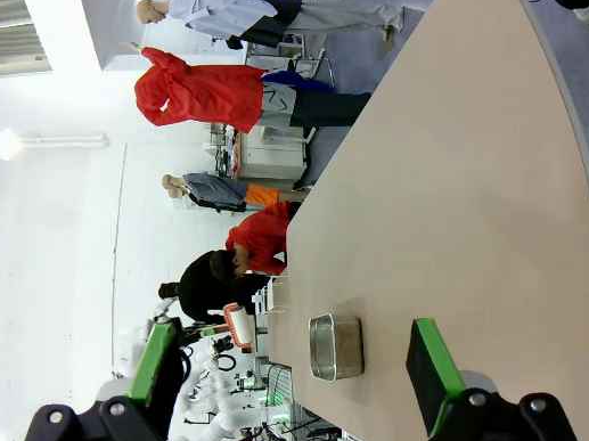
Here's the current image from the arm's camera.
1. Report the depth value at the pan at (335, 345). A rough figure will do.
0.69 m.
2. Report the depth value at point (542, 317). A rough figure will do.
0.30 m.
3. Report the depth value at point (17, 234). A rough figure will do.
4.27 m.
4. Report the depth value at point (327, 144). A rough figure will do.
4.17 m.
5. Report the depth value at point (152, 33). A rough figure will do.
4.55 m.
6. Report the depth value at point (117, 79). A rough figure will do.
4.20 m.
